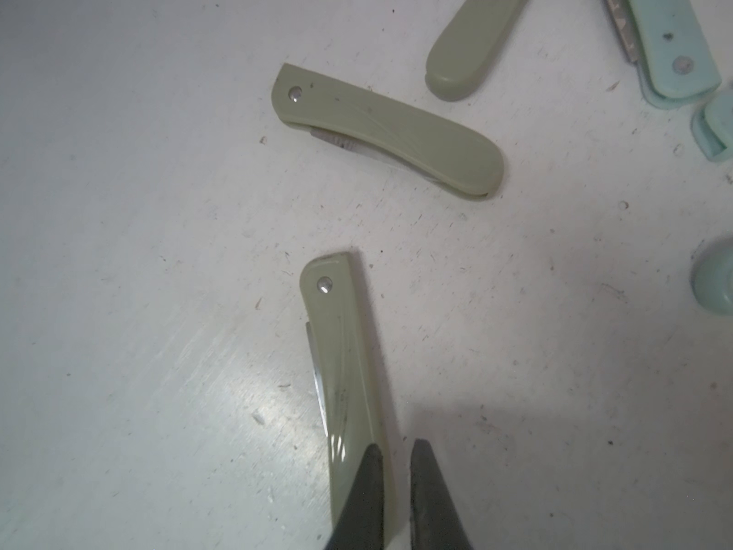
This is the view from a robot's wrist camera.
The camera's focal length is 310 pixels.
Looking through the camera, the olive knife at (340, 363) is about 4 inches away.
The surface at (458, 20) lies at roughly 5 inches from the camera.
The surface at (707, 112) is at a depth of 5 inches.
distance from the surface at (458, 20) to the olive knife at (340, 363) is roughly 5 inches
